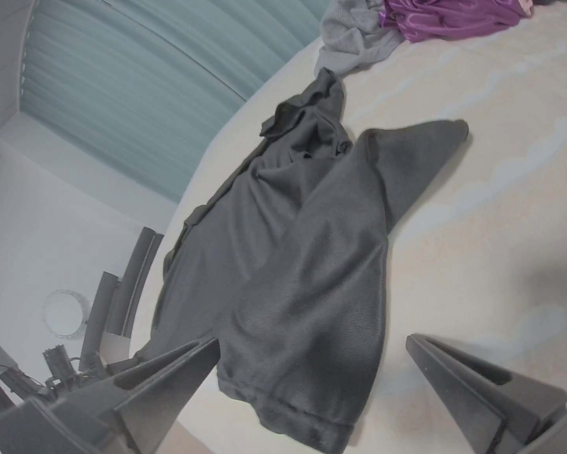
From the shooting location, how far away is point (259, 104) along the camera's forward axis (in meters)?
0.713

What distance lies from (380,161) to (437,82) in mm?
115

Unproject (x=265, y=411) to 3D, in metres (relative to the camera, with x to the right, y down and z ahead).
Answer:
(-0.015, 0.115, 0.099)

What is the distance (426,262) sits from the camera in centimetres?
9.1

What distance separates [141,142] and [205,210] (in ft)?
6.940

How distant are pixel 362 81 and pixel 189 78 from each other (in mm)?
1704

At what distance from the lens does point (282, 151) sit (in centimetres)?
27.4

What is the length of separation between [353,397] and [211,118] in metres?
1.969

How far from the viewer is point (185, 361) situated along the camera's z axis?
0.215 feet

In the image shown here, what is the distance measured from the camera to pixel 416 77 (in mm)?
158

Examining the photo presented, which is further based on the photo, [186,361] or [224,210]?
[224,210]

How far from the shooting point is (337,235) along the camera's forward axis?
0.417 feet

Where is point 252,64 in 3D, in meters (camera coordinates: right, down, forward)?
(-0.246, -1.162, 1.245)

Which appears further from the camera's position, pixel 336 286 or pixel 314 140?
pixel 314 140

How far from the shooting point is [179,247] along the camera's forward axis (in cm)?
49.2

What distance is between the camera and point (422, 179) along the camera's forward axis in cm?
10.8

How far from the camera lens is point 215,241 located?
31.1cm

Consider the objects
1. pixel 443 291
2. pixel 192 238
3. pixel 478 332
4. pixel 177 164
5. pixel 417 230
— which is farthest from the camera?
pixel 177 164

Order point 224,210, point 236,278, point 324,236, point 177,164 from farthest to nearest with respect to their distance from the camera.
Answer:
1. point 177,164
2. point 224,210
3. point 236,278
4. point 324,236

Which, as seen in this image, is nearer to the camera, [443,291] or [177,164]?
[443,291]

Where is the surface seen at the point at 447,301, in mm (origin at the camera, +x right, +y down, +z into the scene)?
(78, 35, 75)

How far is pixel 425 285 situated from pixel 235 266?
192mm

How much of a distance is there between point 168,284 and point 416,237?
0.491 m
